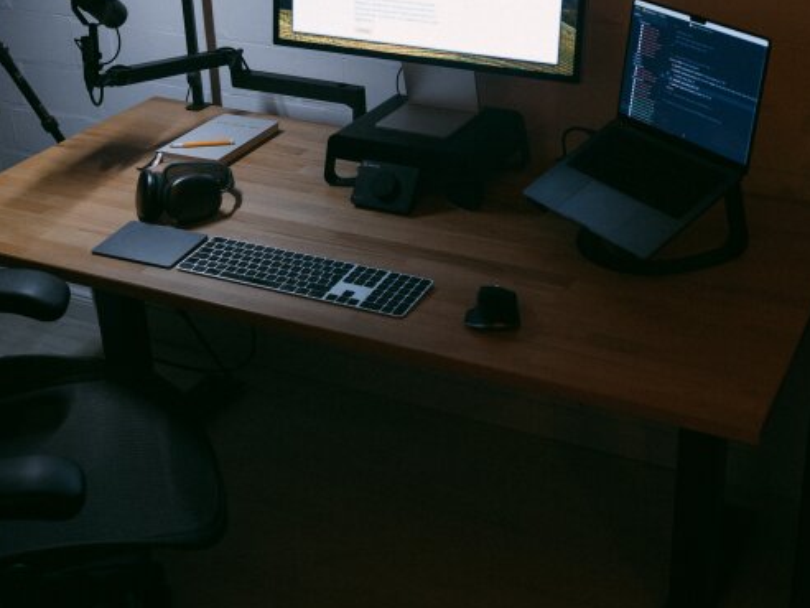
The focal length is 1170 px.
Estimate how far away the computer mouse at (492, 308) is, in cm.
185.2
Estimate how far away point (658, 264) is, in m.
2.055
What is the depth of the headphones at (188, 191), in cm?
217.6
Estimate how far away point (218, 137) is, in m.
2.562
